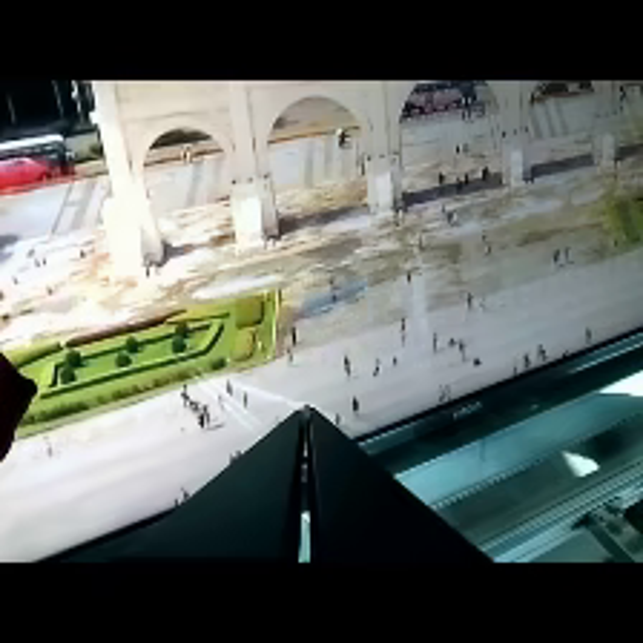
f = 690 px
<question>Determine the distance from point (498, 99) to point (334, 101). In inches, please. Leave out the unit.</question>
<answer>4.6</answer>
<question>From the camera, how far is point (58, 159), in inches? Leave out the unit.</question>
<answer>12.7</answer>
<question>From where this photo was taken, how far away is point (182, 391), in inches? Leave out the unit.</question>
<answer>15.2</answer>
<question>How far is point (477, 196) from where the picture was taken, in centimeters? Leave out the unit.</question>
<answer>44.3</answer>
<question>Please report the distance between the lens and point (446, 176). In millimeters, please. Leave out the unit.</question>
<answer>428</answer>
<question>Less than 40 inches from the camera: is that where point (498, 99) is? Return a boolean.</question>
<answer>true</answer>
